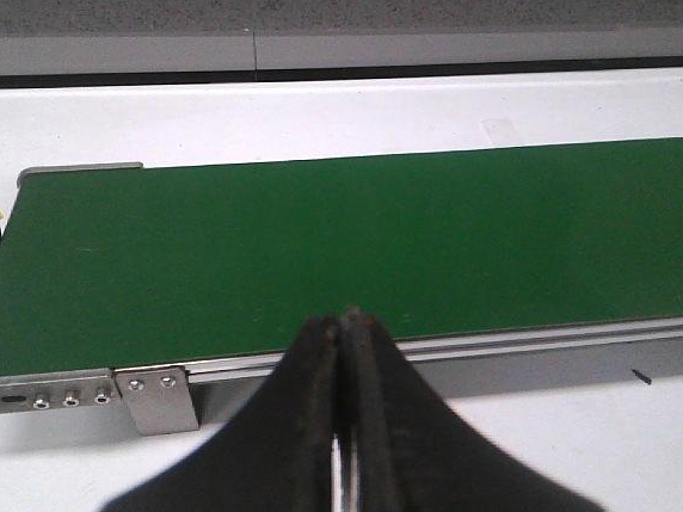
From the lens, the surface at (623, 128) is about 0.551 meters away.
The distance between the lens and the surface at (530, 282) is 0.339 meters.
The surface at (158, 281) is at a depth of 0.331 meters.
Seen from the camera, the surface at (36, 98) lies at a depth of 0.544 meters.
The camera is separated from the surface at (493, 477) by 0.067 meters.
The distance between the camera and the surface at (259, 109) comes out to 0.550 meters.
